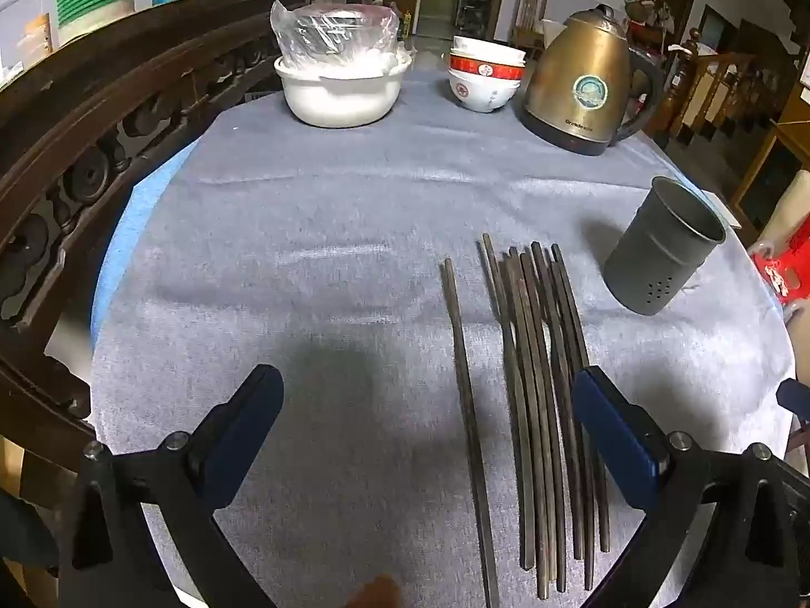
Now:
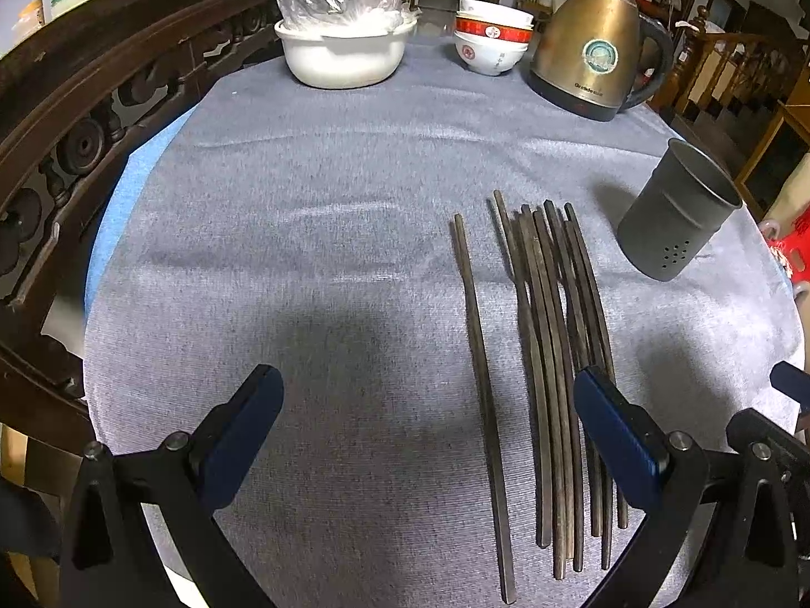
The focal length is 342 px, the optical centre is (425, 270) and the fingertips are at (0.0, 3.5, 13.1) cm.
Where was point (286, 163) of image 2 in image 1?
[285, 204]
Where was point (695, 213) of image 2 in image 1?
[677, 251]
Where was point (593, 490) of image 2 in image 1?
[575, 516]
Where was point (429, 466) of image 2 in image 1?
[419, 495]
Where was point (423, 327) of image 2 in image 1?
[413, 367]
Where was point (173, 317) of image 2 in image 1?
[179, 351]
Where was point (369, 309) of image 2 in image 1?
[363, 350]
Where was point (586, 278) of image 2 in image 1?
[571, 317]
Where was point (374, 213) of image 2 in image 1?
[368, 257]
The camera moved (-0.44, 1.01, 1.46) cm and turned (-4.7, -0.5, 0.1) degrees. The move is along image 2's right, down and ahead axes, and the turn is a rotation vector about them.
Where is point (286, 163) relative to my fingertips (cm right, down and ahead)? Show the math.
In image 1: (285, 204)
Lens distortion: too large to triangulate
Depth: about 28.4 cm
Right of the camera: about -12.7 cm
Down from the camera: about -9.8 cm
From the fingertips = (right, down, depth) - fingertips = (-12.7, -9.8, 28.4) - (0.0, 3.5, 13.1) = (-12.7, -13.3, 15.3) cm
Between the fingers? no
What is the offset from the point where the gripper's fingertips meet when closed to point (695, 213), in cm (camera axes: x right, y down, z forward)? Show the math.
In image 1: (677, 251)
Lens distortion: too large to triangulate
Depth: about 19.3 cm
Right of the camera: about 20.1 cm
Down from the camera: about -4.2 cm
From the fingertips = (right, down, depth) - fingertips = (20.1, -4.2, 19.3) - (0.0, 3.5, 13.1) = (20.1, -7.7, 6.2) cm
Between the fingers? no
